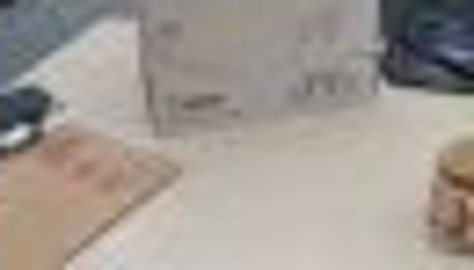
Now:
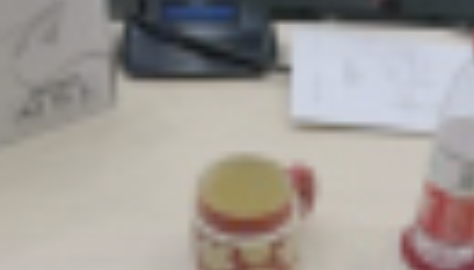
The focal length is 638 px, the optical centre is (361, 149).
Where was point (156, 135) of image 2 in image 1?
[407, 128]
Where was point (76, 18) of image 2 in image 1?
[352, 23]
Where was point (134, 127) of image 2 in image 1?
[389, 121]
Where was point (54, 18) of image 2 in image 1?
[334, 20]
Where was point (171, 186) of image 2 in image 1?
[414, 166]
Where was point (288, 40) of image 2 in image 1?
out of view
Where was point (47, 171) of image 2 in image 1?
[311, 142]
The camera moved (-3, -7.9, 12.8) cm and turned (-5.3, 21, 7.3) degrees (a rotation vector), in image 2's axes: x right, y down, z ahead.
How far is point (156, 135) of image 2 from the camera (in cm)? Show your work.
Match in image 1: (407, 128)
Lens distortion: too large to triangulate
Depth ~ 69.0 cm
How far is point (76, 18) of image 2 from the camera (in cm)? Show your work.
Match in image 1: (352, 23)
Lens distortion: too large to triangulate
Depth ~ 62.0 cm
